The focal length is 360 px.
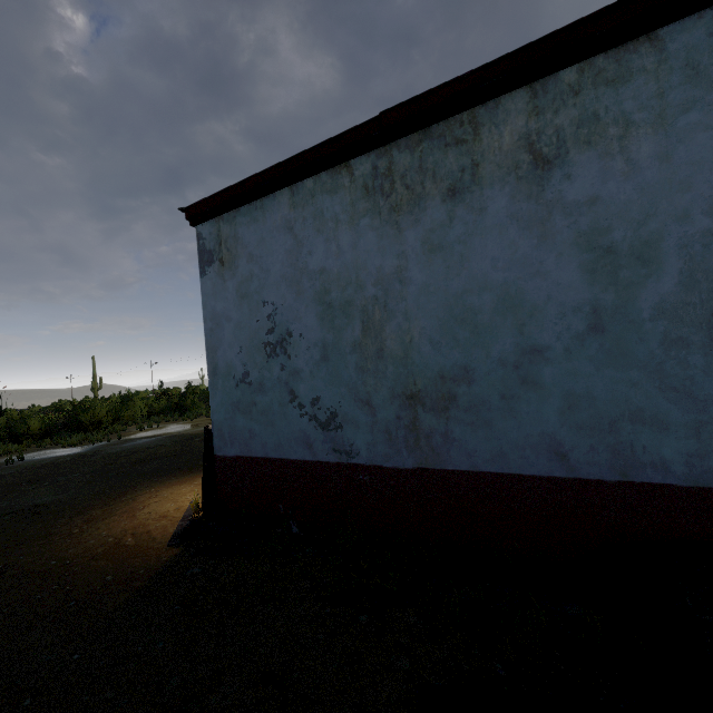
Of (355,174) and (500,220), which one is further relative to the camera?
(355,174)

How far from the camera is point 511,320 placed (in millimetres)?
2984

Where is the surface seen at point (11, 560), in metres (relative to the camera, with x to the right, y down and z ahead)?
(-4.03, 2.39, 4.17)

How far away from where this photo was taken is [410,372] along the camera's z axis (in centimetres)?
344

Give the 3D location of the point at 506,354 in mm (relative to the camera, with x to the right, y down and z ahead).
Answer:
(1267, -14, 3014)

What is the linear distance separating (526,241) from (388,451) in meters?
2.28

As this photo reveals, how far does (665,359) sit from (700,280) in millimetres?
562

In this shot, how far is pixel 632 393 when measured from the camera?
2.60 m

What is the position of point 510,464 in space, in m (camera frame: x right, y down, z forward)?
(1.31, 0.91, 3.02)

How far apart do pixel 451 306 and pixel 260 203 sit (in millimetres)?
2727

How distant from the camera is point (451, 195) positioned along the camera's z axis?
10.5ft

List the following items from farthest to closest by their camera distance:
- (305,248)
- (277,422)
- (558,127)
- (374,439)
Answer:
(277,422), (305,248), (374,439), (558,127)

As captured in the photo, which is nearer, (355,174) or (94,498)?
(355,174)

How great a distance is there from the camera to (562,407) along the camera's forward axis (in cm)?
282

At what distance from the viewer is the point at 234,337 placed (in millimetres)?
4629

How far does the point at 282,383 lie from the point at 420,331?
181cm

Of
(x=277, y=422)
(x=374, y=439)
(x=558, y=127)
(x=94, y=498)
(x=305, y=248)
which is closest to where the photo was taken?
(x=558, y=127)

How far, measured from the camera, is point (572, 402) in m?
2.79

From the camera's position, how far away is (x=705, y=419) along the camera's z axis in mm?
2404

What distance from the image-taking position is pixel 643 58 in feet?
8.27

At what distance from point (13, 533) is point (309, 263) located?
234 inches

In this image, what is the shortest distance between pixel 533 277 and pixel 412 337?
113cm
